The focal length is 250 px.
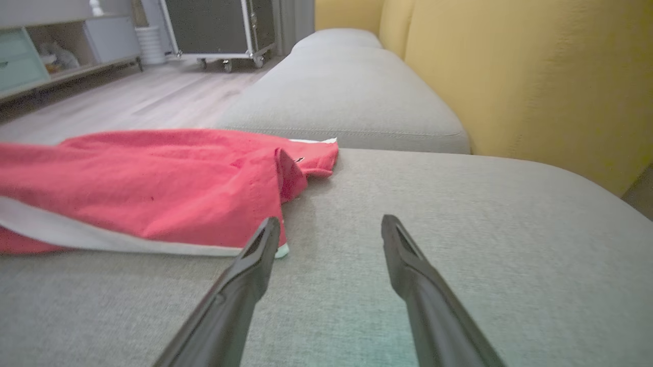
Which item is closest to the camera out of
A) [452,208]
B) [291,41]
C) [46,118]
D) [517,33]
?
[452,208]

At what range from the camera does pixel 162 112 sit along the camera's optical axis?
1496 mm

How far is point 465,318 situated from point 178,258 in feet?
0.605

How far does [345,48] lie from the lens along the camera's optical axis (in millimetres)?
1148

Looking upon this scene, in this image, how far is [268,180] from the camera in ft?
0.560

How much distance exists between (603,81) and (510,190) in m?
0.286

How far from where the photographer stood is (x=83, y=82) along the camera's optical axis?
6.882 feet

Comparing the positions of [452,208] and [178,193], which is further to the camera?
[452,208]

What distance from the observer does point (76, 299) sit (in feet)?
0.505

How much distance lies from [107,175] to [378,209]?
21.3 cm

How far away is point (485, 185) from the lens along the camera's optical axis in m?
0.282

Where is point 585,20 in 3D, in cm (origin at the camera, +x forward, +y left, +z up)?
(32.6, -36.4, 25.9)

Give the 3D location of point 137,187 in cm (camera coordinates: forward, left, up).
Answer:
(17.3, 13.2, 1.1)

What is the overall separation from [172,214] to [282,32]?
3511 mm

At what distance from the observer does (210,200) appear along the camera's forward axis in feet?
0.548

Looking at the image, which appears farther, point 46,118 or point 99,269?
point 46,118

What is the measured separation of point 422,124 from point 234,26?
226.1 centimetres

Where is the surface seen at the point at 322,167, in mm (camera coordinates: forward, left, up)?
(281, 5, 40)

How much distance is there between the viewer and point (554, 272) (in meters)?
0.185

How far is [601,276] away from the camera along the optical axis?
0.185 m

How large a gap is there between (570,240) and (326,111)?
436 millimetres

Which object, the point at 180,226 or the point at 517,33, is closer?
the point at 180,226

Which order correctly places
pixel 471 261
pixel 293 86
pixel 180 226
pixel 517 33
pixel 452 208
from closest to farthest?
pixel 180 226, pixel 471 261, pixel 452 208, pixel 517 33, pixel 293 86
